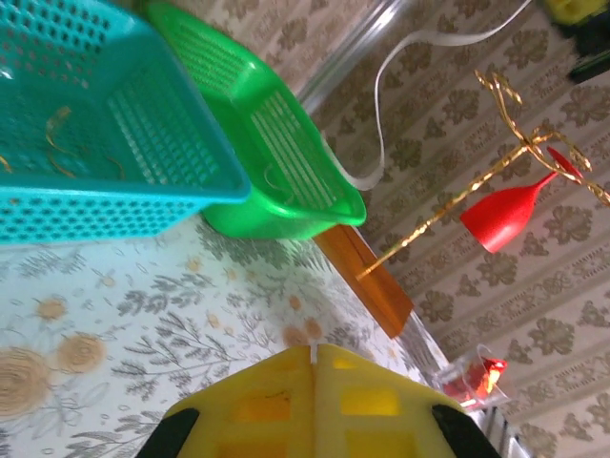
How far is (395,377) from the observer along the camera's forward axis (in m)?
0.073

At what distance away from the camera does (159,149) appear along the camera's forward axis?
0.386m

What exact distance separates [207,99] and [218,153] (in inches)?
12.46

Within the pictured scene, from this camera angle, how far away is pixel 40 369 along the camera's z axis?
234 mm

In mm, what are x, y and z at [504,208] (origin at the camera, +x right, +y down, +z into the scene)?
(310, -33, 582)

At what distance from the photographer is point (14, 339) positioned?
0.235 m

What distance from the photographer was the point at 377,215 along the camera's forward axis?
800 mm

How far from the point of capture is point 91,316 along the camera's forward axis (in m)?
0.278

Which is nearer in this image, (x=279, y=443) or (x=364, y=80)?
(x=279, y=443)

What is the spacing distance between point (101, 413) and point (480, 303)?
645 millimetres

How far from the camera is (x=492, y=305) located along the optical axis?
2.243 ft

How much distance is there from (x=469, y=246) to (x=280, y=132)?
0.411 meters

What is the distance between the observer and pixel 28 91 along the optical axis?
1.191 ft

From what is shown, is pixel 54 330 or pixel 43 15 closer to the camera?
pixel 54 330

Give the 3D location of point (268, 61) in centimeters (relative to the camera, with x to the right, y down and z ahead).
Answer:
(-7.9, -33.0, 72.8)

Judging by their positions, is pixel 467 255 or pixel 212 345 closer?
pixel 212 345

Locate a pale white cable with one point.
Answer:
(377,105)
